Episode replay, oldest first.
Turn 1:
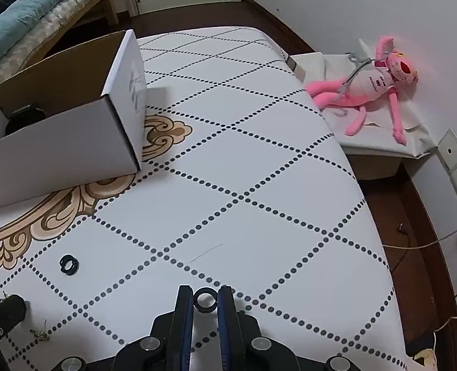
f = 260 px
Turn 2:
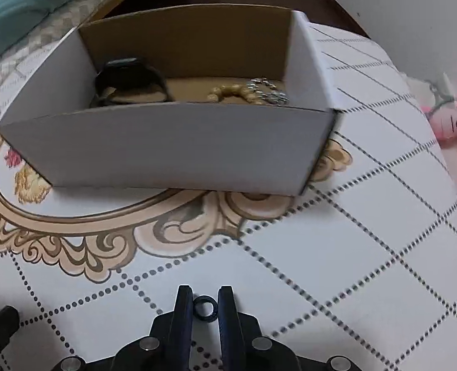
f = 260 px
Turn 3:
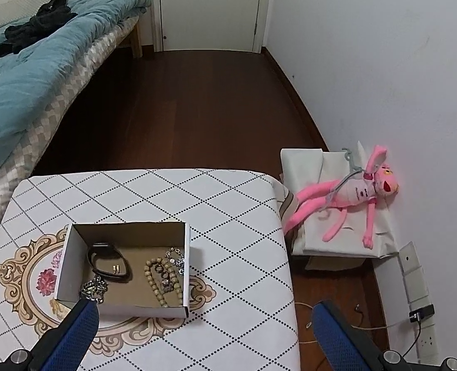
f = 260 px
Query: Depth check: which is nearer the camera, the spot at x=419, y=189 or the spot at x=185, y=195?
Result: the spot at x=185, y=195
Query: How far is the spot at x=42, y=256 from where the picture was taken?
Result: 34.6 centimetres
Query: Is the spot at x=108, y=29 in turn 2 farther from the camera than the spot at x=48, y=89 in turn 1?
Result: no
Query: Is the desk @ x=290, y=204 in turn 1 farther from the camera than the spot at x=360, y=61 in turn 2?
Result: no
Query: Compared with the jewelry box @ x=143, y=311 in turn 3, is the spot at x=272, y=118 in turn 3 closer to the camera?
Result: no
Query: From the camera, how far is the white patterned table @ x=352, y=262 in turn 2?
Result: 13.1 centimetres
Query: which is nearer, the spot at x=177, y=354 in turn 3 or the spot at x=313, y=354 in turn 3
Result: the spot at x=177, y=354 in turn 3
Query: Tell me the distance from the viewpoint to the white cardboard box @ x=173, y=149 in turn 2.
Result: 12.1 centimetres
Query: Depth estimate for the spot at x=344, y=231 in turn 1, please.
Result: 15.1 centimetres
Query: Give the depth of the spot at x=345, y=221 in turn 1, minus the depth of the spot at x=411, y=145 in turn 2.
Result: -2.4 centimetres
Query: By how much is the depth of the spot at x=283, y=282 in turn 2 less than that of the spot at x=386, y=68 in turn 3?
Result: 56.2 centimetres
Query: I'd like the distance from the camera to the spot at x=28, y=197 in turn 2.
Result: 15.2 centimetres
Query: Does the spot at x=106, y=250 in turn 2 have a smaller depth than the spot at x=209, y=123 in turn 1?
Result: yes
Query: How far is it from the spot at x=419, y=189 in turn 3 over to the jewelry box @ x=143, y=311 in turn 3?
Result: 75.1 centimetres
